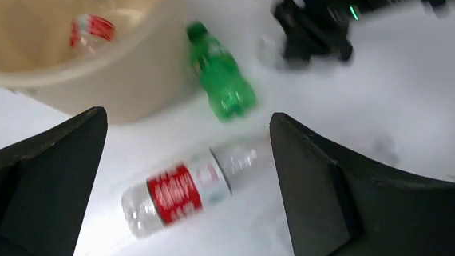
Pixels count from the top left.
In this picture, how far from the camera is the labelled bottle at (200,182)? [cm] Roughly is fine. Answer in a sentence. The labelled bottle at (200,182) is at a depth of 37 cm.
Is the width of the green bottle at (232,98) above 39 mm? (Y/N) Y
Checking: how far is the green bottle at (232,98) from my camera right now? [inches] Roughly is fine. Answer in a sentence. From where the picture was taken, the green bottle at (232,98) is about 16 in away.
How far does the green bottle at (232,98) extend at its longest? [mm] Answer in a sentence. In the real world, the longest dimension of the green bottle at (232,98) is about 155 mm.
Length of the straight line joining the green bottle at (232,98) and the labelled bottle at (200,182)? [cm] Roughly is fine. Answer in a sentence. The estimated distance from the labelled bottle at (200,182) to the green bottle at (232,98) is 11 cm.
